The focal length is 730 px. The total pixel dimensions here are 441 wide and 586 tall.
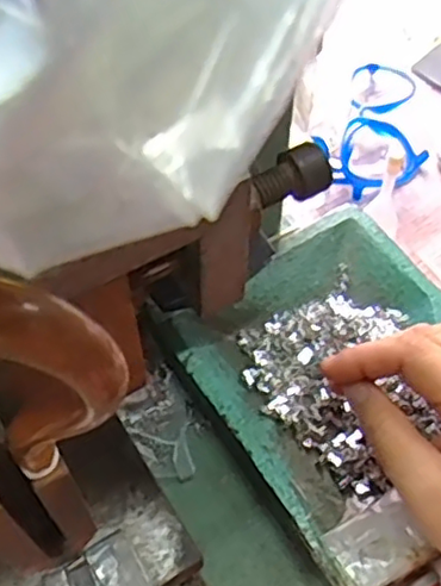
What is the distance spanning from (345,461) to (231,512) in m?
0.07

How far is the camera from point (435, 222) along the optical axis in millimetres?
532

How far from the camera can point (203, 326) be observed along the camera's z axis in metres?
0.41

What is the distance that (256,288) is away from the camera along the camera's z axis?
423 mm

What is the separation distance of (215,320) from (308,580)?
0.476 ft

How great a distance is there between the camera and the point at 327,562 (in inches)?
13.19

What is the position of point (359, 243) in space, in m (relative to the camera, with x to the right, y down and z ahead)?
(0.084, -0.030, 0.438)

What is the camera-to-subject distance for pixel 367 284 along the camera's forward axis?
429mm

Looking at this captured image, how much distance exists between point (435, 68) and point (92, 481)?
503 mm

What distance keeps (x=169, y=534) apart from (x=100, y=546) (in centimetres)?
2.2

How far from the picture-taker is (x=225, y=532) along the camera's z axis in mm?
373

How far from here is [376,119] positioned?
22.06 inches

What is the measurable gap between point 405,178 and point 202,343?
0.24 meters

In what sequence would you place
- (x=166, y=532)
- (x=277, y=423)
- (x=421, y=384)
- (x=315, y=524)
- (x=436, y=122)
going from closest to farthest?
(x=166, y=532)
(x=421, y=384)
(x=315, y=524)
(x=277, y=423)
(x=436, y=122)

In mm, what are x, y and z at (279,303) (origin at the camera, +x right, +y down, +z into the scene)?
(35, 6, 424)

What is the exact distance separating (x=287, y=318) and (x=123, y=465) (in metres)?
0.19

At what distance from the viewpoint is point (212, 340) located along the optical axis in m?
0.41

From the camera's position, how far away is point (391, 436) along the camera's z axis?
320 millimetres

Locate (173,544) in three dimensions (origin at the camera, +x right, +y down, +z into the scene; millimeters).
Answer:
(-15, 81, 233)

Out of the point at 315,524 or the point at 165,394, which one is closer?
the point at 315,524

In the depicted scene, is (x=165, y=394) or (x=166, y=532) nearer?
(x=166, y=532)

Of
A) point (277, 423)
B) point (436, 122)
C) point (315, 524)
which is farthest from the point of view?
point (436, 122)

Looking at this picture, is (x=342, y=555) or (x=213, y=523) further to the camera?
(x=213, y=523)
